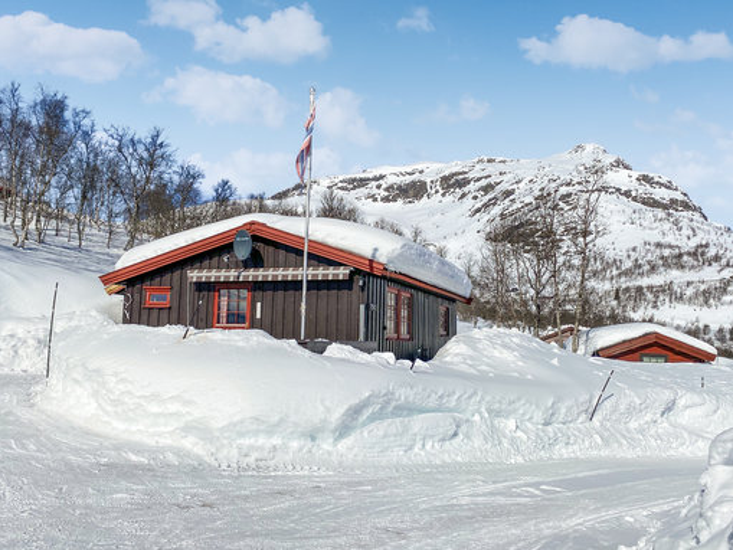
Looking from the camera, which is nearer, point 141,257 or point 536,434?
point 536,434

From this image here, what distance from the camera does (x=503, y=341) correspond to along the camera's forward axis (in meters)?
13.5

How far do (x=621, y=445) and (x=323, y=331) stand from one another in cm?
653

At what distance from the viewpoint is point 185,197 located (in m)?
41.7

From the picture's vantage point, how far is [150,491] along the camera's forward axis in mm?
5855

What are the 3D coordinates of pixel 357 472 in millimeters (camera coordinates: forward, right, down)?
(7362, -114, 2594)

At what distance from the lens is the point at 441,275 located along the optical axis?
1647 cm

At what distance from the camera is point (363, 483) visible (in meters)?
6.85

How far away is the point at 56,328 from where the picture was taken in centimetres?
1681

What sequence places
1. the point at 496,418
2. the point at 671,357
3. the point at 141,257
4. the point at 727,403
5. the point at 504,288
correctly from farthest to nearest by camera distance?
the point at 504,288
the point at 671,357
the point at 141,257
the point at 727,403
the point at 496,418

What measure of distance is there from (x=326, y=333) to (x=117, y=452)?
622cm

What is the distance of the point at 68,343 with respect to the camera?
33.6ft

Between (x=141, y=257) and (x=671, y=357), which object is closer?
(x=141, y=257)

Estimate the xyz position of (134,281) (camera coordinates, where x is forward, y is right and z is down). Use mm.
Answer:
(14703, -6086, 172)

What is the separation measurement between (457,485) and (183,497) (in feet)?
10.7

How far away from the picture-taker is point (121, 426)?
8077 millimetres

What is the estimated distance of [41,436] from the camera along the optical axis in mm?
7702

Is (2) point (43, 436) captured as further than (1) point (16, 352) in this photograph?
No

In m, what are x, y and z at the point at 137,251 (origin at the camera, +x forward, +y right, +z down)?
(14.89, -6.09, -0.63)

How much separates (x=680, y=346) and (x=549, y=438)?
52.7 ft

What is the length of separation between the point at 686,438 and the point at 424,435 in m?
6.20

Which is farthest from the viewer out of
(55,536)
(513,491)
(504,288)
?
(504,288)

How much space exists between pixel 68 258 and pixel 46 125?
9179mm
